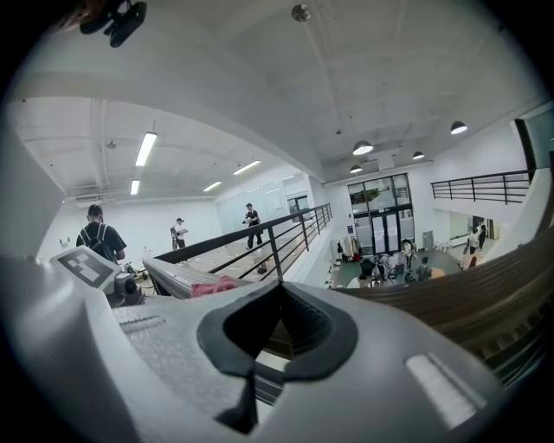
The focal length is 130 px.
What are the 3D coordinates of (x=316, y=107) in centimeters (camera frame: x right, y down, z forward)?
(89.7, -287.0, 278.0)

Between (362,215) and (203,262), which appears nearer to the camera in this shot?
(203,262)

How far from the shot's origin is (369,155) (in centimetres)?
453.6

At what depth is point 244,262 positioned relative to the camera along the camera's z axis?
10.169 ft

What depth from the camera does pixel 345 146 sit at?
4.923 metres

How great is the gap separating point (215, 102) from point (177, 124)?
2405 mm

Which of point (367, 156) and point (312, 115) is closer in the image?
point (312, 115)

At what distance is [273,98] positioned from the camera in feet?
6.799

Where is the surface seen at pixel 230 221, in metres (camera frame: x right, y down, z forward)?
(-2.590, 0.219, 6.280)

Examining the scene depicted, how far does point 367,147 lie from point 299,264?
9.781 feet

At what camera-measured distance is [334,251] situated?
23.533 ft

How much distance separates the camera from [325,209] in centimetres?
581.8

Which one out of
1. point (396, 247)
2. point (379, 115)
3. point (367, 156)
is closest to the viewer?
point (379, 115)

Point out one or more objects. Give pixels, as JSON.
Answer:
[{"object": "cloth", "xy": [213, 285]}, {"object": "handrail", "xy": [485, 291]}]

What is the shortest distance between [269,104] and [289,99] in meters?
1.017

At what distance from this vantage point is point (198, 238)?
5748 mm

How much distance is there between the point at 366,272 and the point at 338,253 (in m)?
2.820

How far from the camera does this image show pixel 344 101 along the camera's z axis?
254.6cm
